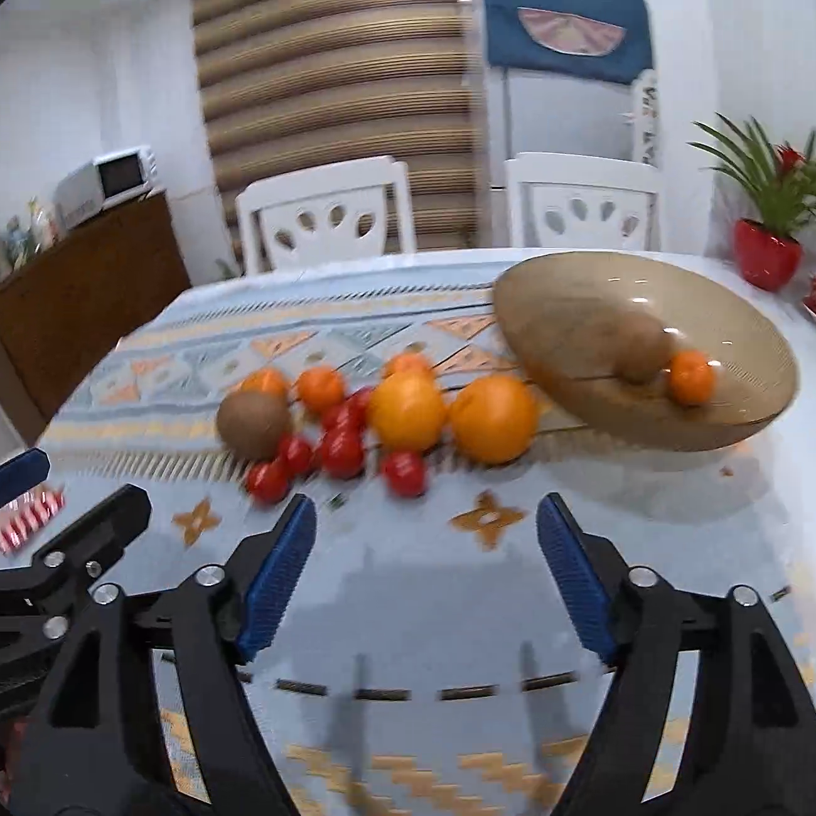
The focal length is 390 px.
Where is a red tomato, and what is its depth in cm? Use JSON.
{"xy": [402, 469], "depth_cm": 23.0}
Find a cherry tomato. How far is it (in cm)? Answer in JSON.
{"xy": [343, 457], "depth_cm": 24.2}
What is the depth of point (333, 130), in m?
1.43
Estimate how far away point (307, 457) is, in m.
0.25
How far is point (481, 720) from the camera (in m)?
0.13
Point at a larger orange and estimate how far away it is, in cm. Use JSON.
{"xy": [496, 415], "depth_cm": 22.9}
